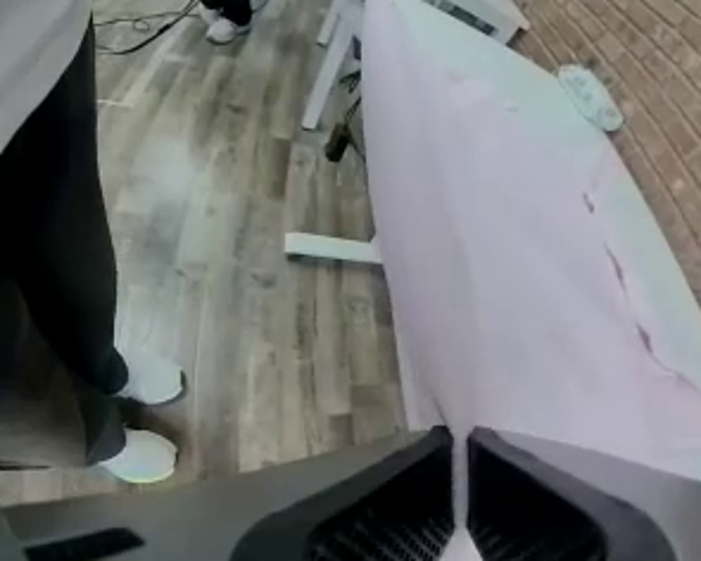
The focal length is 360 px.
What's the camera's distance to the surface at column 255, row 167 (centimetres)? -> Maybe 123.4 centimetres.
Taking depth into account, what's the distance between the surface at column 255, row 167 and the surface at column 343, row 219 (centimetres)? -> About 35.2 centimetres, straight-line.
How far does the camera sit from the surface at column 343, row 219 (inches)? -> Its depth is about 49.2 inches.
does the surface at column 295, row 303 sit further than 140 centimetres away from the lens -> No
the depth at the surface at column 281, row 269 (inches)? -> 43.0 inches from the camera.
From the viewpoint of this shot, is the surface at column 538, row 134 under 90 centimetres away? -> Yes
